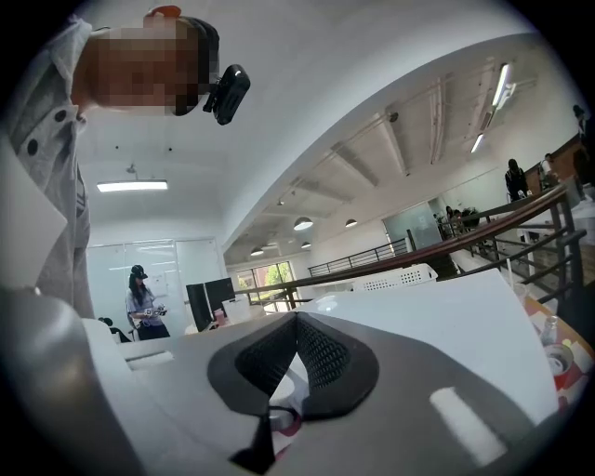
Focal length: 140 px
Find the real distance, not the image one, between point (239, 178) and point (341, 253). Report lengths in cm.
573 cm.
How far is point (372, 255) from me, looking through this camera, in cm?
593 cm.
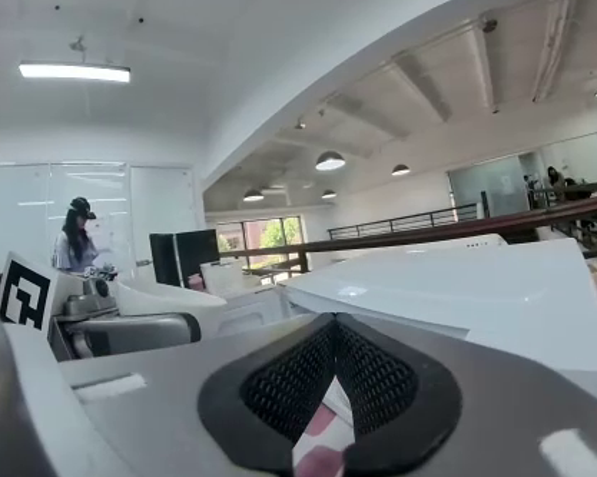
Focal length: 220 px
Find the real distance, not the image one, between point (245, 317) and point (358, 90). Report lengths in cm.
469 cm.
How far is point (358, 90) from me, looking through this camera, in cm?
364 cm.
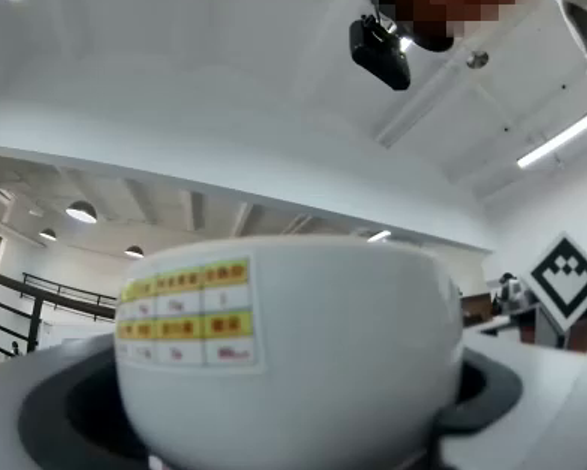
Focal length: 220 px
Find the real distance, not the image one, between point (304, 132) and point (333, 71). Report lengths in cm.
85 cm.
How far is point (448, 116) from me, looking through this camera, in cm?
261 cm.
